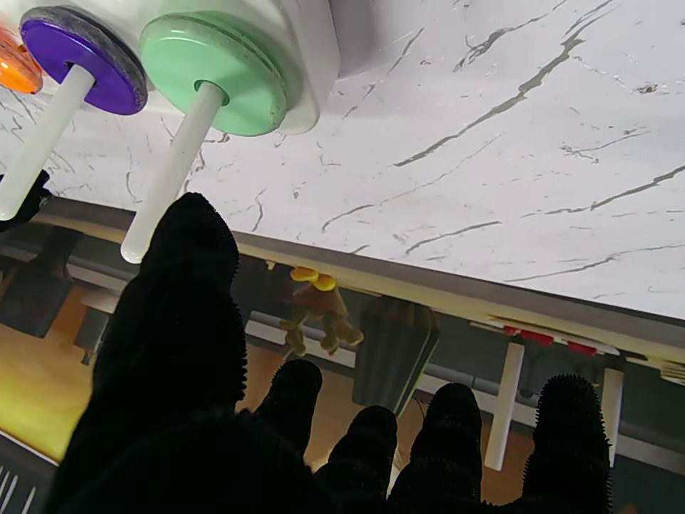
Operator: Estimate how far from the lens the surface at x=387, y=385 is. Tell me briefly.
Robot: Estimated at 0.618 metres.
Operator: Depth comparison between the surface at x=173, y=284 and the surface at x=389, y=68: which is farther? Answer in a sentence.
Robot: The farther one is the surface at x=389, y=68.
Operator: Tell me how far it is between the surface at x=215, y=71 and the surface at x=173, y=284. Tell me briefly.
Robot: Just about 0.105 metres.
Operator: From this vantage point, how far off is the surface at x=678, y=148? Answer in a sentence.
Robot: It's about 0.167 metres away.
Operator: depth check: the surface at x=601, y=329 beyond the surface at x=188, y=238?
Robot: yes
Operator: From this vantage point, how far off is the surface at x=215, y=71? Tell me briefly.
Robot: Approximately 0.145 metres.
